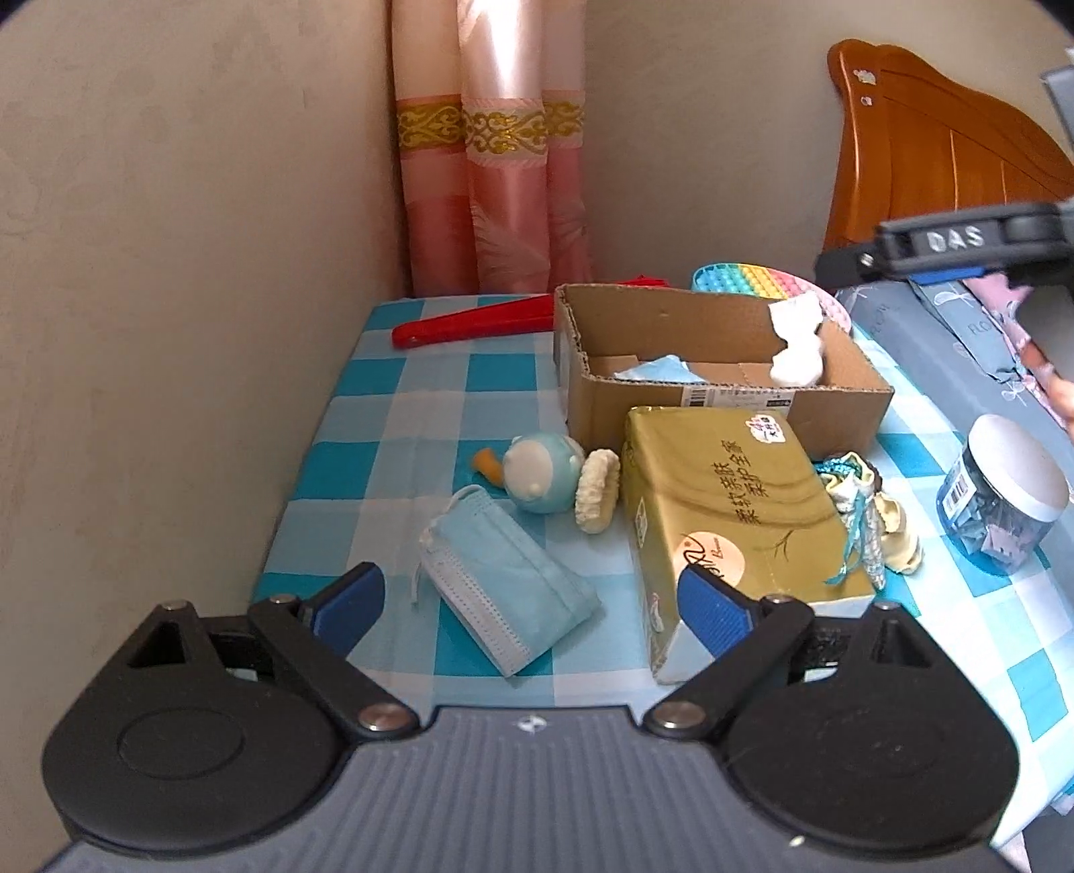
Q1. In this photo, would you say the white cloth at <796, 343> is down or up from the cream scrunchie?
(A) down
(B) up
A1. B

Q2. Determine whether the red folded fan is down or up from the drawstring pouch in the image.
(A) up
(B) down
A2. A

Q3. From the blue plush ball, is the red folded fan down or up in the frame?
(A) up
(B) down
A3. A

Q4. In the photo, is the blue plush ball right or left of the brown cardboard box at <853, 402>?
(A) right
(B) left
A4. B

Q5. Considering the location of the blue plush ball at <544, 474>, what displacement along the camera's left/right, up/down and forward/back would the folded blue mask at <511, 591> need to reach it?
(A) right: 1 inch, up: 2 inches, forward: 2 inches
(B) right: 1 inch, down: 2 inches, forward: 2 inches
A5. A

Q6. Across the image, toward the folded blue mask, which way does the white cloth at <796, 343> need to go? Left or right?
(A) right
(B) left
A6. B

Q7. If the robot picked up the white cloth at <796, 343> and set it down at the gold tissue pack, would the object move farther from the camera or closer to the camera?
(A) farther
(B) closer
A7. B

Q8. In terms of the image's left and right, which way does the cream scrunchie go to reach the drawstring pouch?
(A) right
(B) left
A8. A

